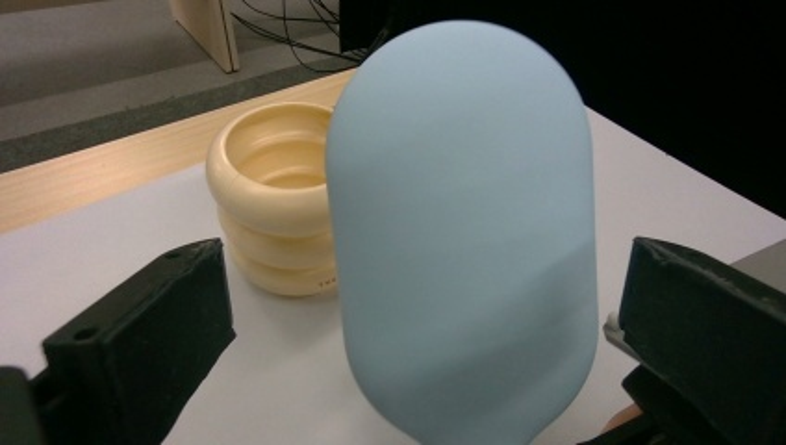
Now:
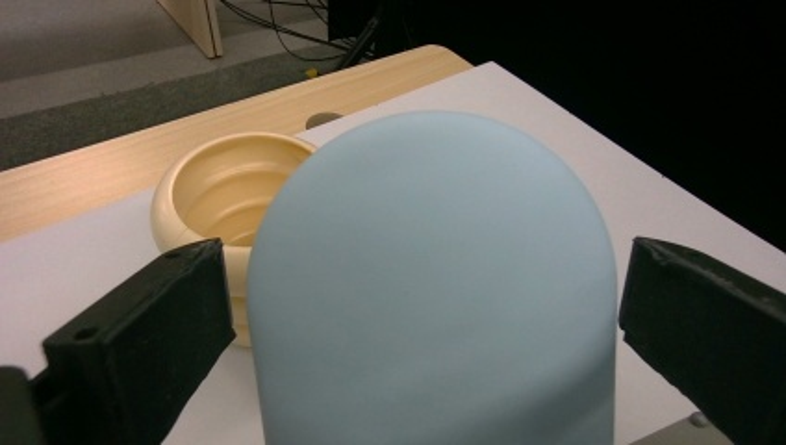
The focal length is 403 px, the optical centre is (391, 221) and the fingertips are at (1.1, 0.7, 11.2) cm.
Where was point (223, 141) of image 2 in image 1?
[263, 110]
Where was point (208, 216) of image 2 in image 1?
[257, 175]
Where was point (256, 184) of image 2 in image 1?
[295, 152]
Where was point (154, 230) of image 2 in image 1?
[211, 186]
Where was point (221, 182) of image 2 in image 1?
[265, 147]
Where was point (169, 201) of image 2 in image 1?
[222, 157]
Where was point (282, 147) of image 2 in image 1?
[314, 117]
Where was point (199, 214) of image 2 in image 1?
[250, 170]
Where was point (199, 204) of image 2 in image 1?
[249, 162]
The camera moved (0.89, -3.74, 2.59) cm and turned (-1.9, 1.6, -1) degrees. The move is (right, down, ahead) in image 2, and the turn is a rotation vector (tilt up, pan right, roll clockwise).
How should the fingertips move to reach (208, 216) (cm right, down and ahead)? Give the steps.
In image 1: (257, 175)
Lens distortion: small
Corrected for the turn = (257, 175) rotated by (1.9, -1.6, 1) degrees = (245, 158)
Shift in y = 158 - 216 = -58 px
Pixels from centre = 158 - 221 = -63 px
Depth = (focal length × move down - pixels from centre × move ahead) / shift = (403 × (-3.74) - (-63) × 2.59) / (-58) = (-1507.22 - (-163.17)) / (-58) = -1344.05 / (-58) = 23.2 cm
Right of the camera = (x - centre x) × depth / focal length = (208 - 391) × 23.2 / 403 = -10.5 cm
Down from the camera = (y - centre y) × depth / focal length = (216 - 221) × 23.2 / 403 = -0.3 cm
Offset = (right, down, depth) - fingertips = (-10.5, -0.3, 23.2) - (1.1, 0.7, 11.2) = (-11.6, -1.0, 12.0) cm
Would the fingertips close on that exact spot? no
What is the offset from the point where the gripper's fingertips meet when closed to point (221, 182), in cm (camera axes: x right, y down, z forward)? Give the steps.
In image 1: (265, 147)
Lens distortion: small
Corrected for the turn = (265, 147) rotated by (1.9, -1.6, 1) degrees = (253, 130)
Shift in y = 130 - 182 = -52 px
Pixels from centre = 130 - 221 = -91 px
Depth = (focal length × move down - pixels from centre × move ahead) / shift = (403 × (-3.74) - (-91) × 2.59) / (-52) = (-1507.22 - (-235.69)) / (-52) = -1271.53 / (-52) = 24.5 cm
Right of the camera = (x - centre x) × depth / focal length = (221 - 391) × 24.5 / 403 = -10.3 cm
Down from the camera = (y - centre y) × depth / focal length = (182 - 221) × 24.5 / 403 = -2.4 cm
Offset = (right, down, depth) - fingertips = (-10.3, -2.4, 24.5) - (1.1, 0.7, 11.2) = (-11.4, -3.1, 13.3) cm
Would the fingertips close on that exact spot? no
